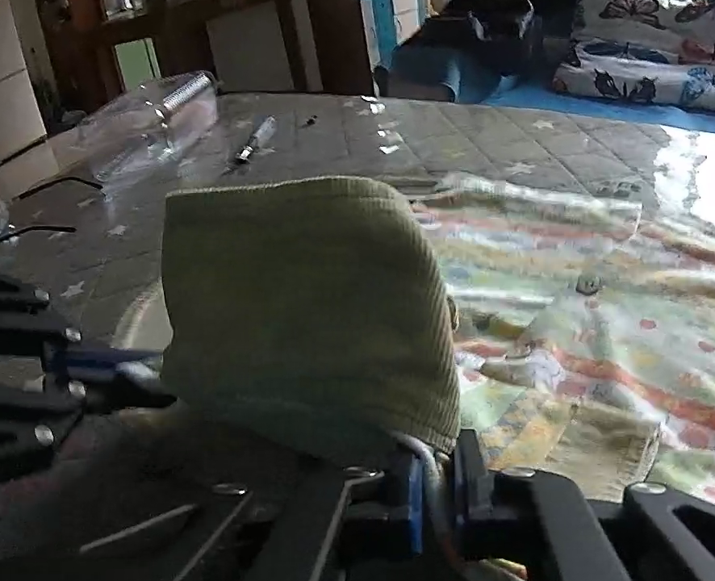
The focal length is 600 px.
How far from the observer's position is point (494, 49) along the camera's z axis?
4.975ft

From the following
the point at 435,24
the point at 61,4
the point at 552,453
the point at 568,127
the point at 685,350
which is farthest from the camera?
the point at 61,4

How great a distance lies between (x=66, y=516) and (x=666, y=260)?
0.37 m

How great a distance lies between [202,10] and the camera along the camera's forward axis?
2509 millimetres

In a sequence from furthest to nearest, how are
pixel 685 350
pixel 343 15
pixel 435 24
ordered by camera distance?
pixel 343 15
pixel 435 24
pixel 685 350

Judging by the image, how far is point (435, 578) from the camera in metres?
0.20

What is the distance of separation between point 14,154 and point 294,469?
470.9 cm

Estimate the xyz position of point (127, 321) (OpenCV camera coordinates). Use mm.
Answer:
(-161, 21, 396)

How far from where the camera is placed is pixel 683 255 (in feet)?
1.10

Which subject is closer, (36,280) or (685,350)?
(685,350)

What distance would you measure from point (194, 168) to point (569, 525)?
619mm

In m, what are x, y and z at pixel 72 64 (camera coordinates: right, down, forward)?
(-2.360, -1.808, 4.228)

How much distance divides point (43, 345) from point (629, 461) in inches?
9.97

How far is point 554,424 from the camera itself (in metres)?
0.24

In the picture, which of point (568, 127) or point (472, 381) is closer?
point (472, 381)

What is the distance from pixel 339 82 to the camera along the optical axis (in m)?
2.86

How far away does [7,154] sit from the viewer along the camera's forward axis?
391.4 centimetres

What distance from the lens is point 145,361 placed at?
261 mm

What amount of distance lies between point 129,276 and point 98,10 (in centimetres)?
470.3

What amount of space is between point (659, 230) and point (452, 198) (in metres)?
0.16

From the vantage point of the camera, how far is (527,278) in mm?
351

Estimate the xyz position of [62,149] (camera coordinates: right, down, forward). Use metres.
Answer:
(-2.119, -0.987, 3.818)

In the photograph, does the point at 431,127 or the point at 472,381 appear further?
the point at 431,127
